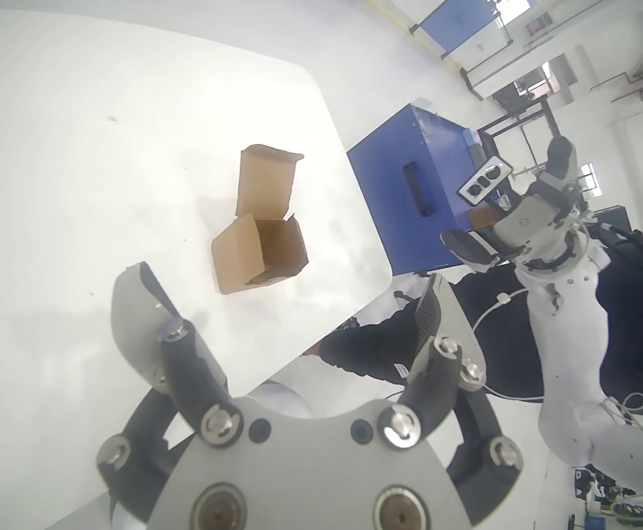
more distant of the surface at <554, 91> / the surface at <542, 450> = The surface at <554, 91>
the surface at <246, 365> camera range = 0.34 m
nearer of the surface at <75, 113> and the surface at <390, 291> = The surface at <75, 113>
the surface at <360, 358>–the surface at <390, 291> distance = 1.00 m
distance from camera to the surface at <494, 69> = 4.14 m
